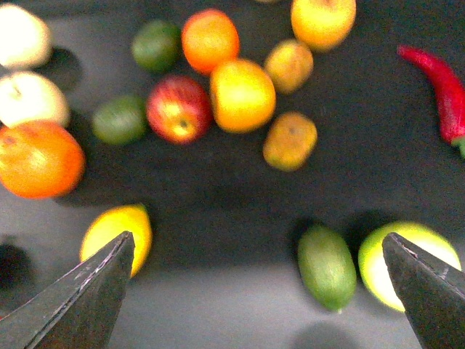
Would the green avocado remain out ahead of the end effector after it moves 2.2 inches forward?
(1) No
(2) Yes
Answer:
2
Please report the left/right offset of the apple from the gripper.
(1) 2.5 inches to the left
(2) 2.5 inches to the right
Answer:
1
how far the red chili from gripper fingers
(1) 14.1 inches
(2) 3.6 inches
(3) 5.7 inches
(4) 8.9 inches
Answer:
1
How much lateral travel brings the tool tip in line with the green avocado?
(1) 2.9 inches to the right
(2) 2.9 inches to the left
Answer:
1
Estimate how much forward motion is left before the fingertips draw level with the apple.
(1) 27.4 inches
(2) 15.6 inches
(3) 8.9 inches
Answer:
3
